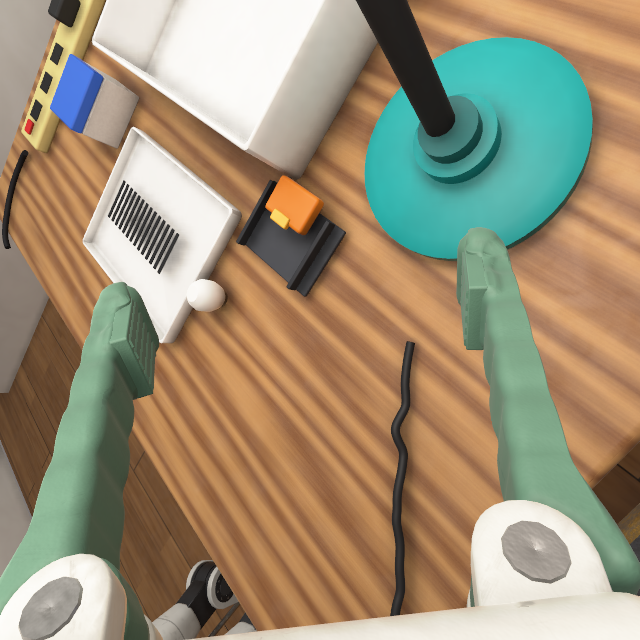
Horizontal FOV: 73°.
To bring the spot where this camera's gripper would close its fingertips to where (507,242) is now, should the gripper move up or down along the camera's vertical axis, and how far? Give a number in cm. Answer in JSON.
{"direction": "up", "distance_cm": 7.9}

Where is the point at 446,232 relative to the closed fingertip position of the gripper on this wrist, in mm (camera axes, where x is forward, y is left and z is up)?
(361, -166, 97)

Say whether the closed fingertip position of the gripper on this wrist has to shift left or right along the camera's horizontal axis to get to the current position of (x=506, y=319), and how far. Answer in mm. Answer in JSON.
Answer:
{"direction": "right", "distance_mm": 60}

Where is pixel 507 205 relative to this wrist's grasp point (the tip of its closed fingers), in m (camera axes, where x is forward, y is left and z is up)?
(0.323, -0.226, 0.121)

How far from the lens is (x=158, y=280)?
88.8cm

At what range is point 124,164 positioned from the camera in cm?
97.4

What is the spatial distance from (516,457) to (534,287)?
47.9 centimetres

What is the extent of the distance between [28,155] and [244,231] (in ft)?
3.255

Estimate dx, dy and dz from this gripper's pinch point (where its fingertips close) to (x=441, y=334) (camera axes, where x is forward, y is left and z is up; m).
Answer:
(0.386, -0.167, -0.031)

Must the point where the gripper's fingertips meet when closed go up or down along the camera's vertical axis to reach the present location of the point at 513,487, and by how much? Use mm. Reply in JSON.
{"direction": "down", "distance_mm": 44}

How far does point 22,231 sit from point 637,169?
146.8 centimetres

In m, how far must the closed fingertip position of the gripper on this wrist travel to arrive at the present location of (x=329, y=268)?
0.495

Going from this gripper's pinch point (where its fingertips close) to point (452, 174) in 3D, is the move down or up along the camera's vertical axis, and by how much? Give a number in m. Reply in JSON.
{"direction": "up", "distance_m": 0.160}

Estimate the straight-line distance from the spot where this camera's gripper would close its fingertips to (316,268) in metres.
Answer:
0.493

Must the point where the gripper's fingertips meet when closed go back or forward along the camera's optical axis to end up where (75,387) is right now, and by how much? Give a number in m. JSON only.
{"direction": "back", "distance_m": 0.054}

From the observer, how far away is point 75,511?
0.087m

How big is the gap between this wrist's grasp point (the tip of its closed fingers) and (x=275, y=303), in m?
0.548

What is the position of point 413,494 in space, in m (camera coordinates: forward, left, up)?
(0.568, -0.124, -0.232)

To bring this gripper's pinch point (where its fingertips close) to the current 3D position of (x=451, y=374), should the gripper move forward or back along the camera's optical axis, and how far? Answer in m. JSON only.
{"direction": "forward", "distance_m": 0.376}

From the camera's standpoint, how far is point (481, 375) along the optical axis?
53.2 centimetres
